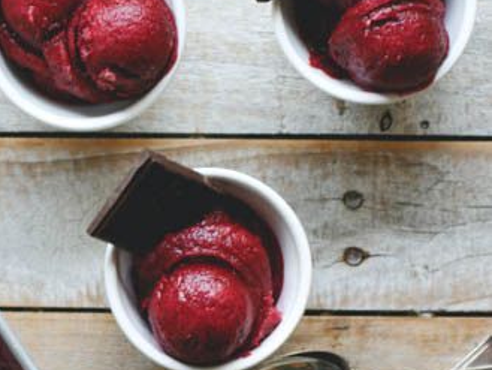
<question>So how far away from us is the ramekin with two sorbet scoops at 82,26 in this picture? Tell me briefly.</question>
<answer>Around 865 mm.</answer>
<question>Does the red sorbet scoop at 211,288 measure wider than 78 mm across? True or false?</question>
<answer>false</answer>
